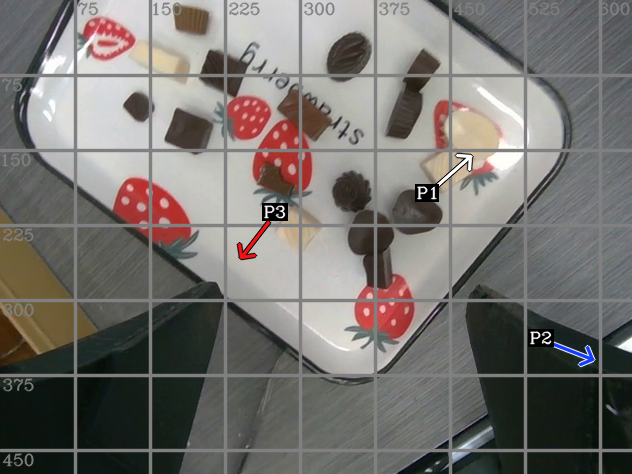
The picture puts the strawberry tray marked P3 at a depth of 34.4 cm.
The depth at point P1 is 28.5 cm.
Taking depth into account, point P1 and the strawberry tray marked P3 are 18.8 cm apart.
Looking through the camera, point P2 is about 7.7 cm away.
